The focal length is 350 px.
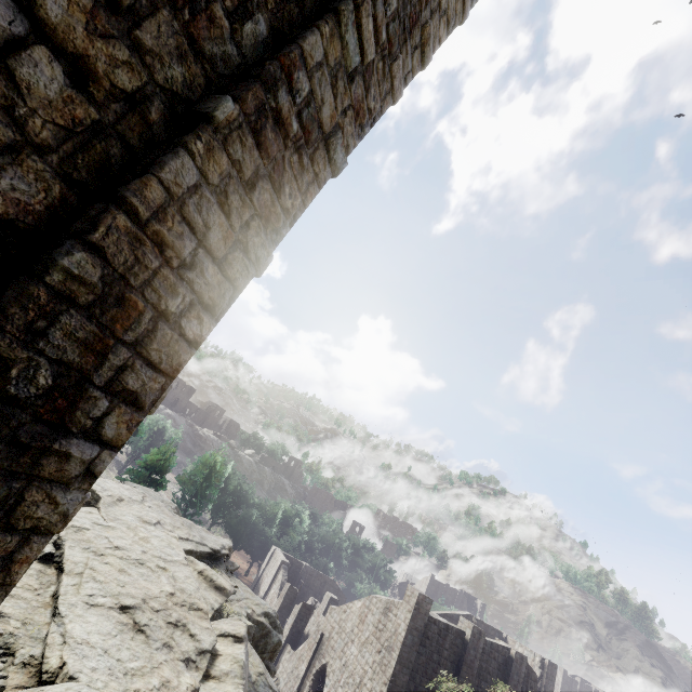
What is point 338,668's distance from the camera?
2525 cm

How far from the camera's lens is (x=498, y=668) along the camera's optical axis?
2428cm

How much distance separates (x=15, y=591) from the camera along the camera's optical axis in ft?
19.9

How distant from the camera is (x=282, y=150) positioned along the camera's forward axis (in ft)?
11.0

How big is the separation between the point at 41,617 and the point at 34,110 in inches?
310

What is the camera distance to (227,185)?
292 centimetres

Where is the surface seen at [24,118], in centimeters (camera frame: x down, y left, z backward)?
(-128, 181, -195)

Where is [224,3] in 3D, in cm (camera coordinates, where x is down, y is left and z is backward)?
(-271, 96, -274)

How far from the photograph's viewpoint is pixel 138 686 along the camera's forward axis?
5.15 metres

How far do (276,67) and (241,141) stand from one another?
2.51ft

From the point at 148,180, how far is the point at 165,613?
8.29 meters

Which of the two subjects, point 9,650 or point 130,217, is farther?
point 9,650

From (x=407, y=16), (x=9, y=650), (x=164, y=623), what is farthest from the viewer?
(x=164, y=623)

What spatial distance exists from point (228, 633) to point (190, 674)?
6.27ft

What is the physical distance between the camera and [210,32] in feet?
8.90

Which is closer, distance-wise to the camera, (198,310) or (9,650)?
(198,310)

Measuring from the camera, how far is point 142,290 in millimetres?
2541

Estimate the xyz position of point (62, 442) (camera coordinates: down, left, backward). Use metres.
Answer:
(0.66, 1.94, -2.36)

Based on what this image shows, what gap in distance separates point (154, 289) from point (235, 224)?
3.11 feet

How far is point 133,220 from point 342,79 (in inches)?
114

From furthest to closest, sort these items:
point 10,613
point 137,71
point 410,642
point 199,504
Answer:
1. point 199,504
2. point 410,642
3. point 10,613
4. point 137,71

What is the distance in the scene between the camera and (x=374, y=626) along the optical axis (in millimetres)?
24750
